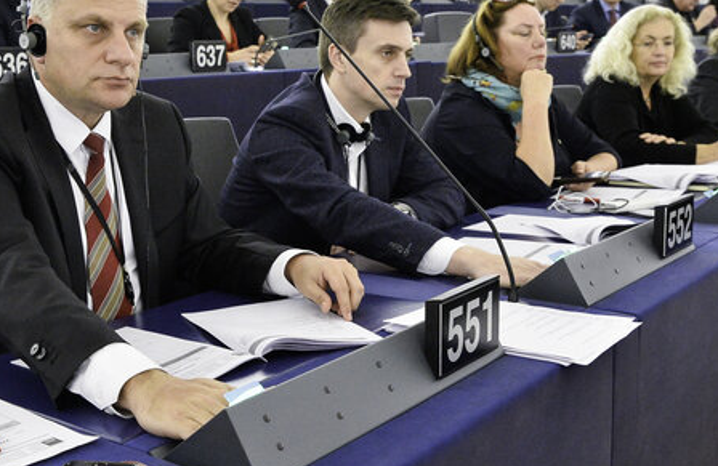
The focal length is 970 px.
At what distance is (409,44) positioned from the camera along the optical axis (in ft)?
6.79

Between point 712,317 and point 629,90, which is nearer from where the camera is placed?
point 712,317

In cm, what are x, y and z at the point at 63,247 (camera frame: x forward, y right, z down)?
(137, -42, 2)

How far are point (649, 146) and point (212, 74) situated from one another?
1.65 m

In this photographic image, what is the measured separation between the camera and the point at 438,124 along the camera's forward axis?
8.14 ft

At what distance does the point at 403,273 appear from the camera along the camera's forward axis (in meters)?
1.58

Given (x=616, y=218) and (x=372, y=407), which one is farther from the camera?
(x=616, y=218)

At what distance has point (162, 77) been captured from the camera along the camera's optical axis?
11.6 ft

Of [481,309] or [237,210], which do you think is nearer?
[481,309]

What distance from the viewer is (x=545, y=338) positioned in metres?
1.13

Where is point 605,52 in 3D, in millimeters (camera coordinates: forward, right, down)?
(3217, 817, -602)

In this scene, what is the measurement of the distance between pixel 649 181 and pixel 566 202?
394mm

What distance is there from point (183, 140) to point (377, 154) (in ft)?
1.91

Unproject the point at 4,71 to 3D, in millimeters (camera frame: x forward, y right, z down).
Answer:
(3108, -1157, -527)

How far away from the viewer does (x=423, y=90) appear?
4.39 m

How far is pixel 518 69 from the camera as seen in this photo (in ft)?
8.37

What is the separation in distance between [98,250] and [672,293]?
0.81m

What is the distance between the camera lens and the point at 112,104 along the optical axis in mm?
1392

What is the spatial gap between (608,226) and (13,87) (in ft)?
3.38

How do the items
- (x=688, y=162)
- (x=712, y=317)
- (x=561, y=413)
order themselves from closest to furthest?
(x=561, y=413), (x=712, y=317), (x=688, y=162)

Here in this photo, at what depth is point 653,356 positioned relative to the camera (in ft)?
4.23

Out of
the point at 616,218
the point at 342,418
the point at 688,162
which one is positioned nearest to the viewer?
the point at 342,418

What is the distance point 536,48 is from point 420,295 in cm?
132
